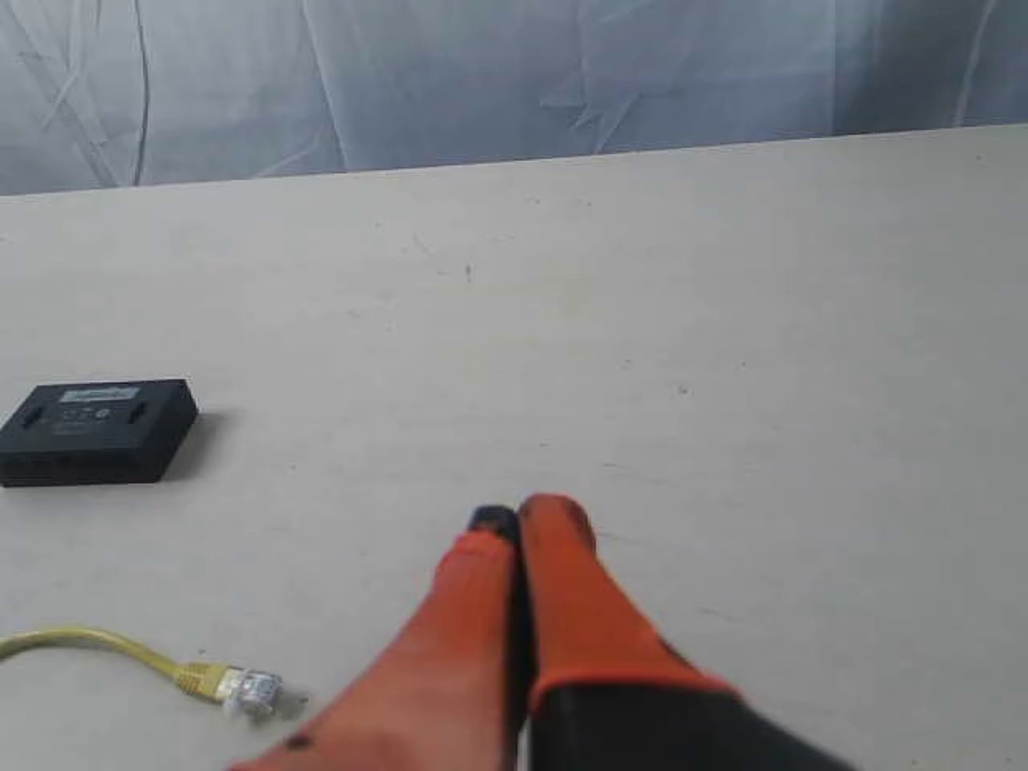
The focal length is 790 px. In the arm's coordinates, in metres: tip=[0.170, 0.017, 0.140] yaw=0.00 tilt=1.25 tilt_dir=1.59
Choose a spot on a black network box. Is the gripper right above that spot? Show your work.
Black network box: at (98, 428)
Spot straight below the gripper: below the picture
Gap right in the picture ≈ -0.210 m
Gap up in the picture ≈ 0.208 m
Picture right, in the arm's axes = (cos(yaw), sin(yaw)) = (cos(0.00), sin(0.00)) = (1.000, 0.000)
Picture up, in the arm's axes = (-sin(yaw), cos(yaw)) = (0.000, 1.000)
Move = gap right * picture right + gap up * picture up = -0.210 * (1.000, 0.000) + 0.208 * (0.000, 1.000) = (-0.210, 0.208) m
New position = tip + move = (0.170, 0.017) + (-0.210, 0.208) = (-0.040, 0.225) m
Distance to move = sqrt((-0.210)^2 + 0.208^2) = 0.296 m
Lined up (within 0.02 m)? 0.296 >= 0.02, so no
